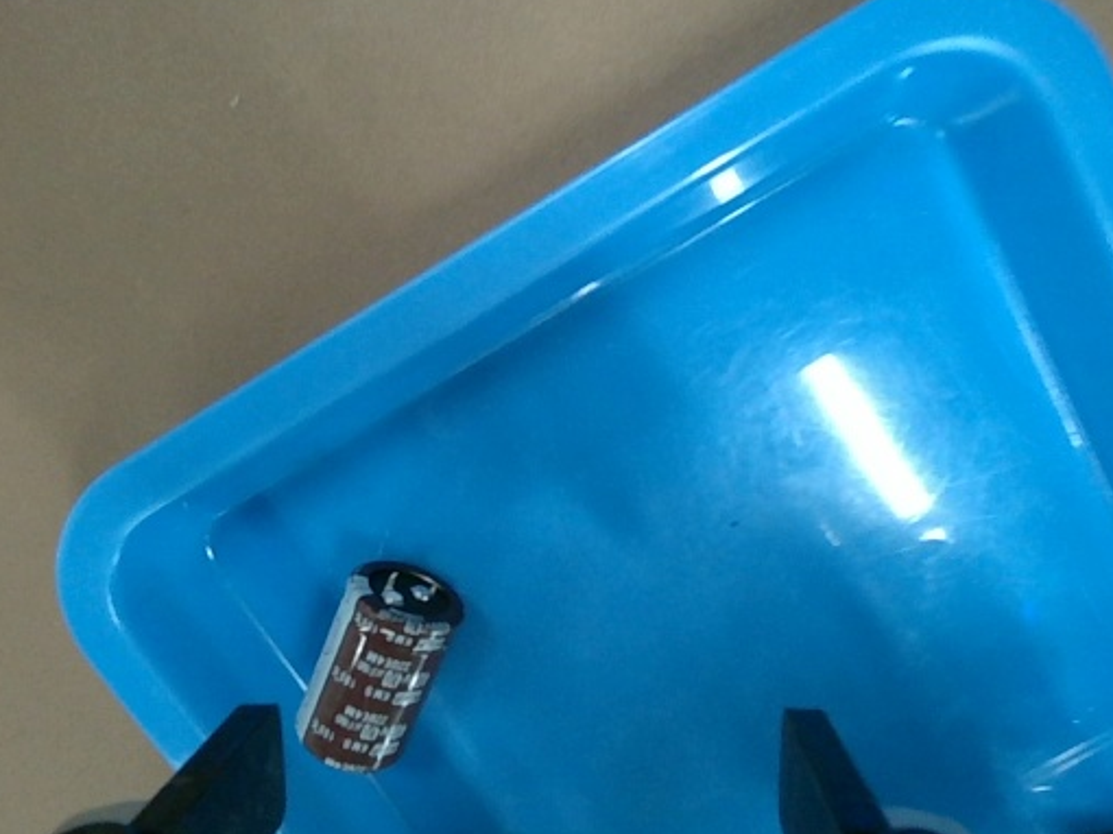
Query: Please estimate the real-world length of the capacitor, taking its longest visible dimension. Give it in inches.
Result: About 2.1 inches
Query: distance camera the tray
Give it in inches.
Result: About 8.4 inches
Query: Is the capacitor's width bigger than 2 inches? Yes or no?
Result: No
